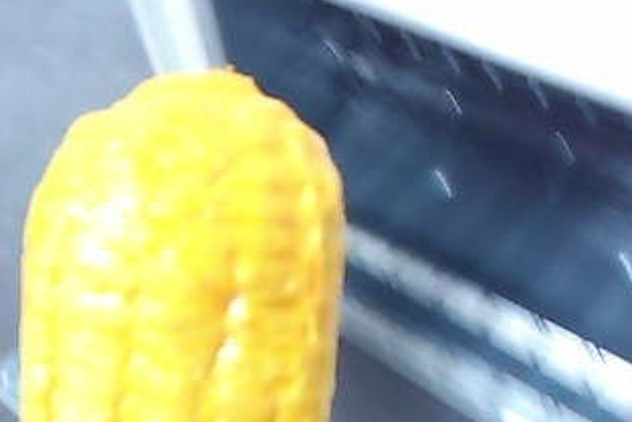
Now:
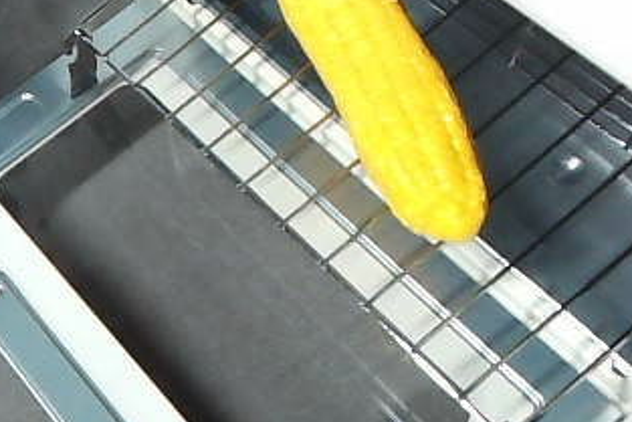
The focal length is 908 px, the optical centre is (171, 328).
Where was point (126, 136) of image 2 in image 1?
hidden
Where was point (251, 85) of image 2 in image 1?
hidden
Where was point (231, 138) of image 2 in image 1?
hidden
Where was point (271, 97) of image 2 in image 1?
hidden
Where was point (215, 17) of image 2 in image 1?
hidden
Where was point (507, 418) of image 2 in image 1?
out of view
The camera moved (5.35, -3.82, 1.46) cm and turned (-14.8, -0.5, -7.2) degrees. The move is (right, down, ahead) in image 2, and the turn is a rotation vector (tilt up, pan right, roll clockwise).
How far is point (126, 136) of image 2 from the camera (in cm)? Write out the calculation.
In image 1: hidden, so can't triangulate
Estimated depth: about 46.6 cm
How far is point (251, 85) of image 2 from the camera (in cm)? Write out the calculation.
In image 1: hidden, so can't triangulate
Estimated depth: about 40.9 cm
